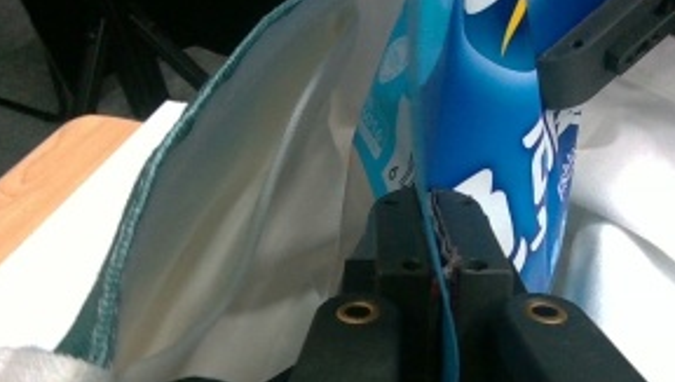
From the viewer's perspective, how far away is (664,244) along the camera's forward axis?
0.694ft

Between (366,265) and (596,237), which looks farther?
(596,237)

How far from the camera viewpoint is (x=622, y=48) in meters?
0.142

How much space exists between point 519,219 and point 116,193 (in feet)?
0.969

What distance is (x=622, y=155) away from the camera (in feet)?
0.740

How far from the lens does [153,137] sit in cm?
39.1

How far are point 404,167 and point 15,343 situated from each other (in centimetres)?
24.7

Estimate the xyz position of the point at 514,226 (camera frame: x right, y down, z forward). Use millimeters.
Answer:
(43, 9, 120)

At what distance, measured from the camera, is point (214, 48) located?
4.776 feet

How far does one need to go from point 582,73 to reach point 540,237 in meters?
0.052

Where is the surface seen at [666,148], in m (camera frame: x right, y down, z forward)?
(0.153, -0.020, 0.226)

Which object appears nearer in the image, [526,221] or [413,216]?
[413,216]

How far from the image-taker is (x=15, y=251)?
315mm

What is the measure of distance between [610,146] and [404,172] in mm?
152

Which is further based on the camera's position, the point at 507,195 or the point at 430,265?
the point at 507,195

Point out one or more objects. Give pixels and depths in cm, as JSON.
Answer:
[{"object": "snack bag", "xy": [500, 120], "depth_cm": 10.5}]

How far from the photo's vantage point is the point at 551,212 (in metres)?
0.141

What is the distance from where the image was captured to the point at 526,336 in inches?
2.57
